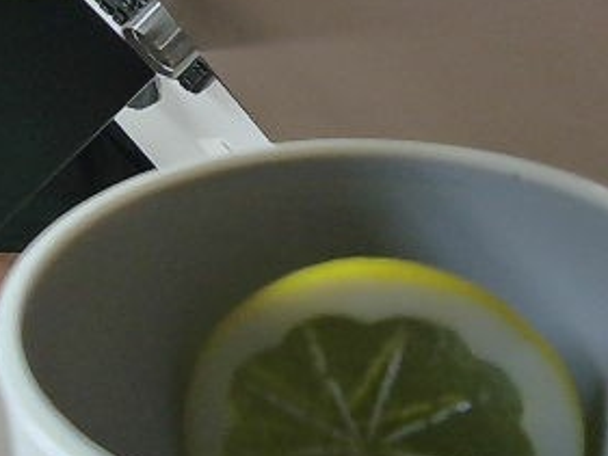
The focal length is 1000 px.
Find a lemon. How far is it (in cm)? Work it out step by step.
Location: (373, 392)
Endpoints: (189, 390), (576, 390)
Size in pixels = 576 - 189 = 387 px
Real size ≈ 5.1 cm
Depth = focal length * real size / size in pixels = 1000 * 5.1 / 387 = 13.2 cm
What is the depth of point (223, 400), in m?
0.13
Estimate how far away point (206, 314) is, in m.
0.14
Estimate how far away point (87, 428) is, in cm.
12.3
